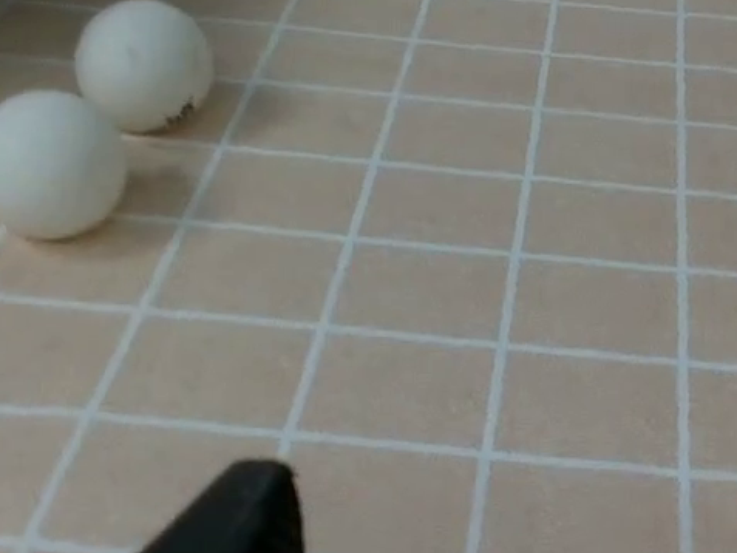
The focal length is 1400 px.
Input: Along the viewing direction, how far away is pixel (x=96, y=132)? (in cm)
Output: The image puts pixel (x=96, y=132) at a depth of 39.0 centimeters.
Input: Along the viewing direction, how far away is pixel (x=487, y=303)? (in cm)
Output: The image puts pixel (x=487, y=303) at a depth of 38.1 centimeters.
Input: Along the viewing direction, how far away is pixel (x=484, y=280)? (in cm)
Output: The image puts pixel (x=484, y=280) at a depth of 39.0 centimeters.
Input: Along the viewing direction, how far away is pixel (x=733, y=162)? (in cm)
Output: The image puts pixel (x=733, y=162) at a depth of 43.3 centimeters.
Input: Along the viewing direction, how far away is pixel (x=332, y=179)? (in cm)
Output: The image puts pixel (x=332, y=179) at a depth of 42.7 centimeters.
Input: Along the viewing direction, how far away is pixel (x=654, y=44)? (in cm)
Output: The image puts pixel (x=654, y=44) at a depth of 49.4 centimeters.
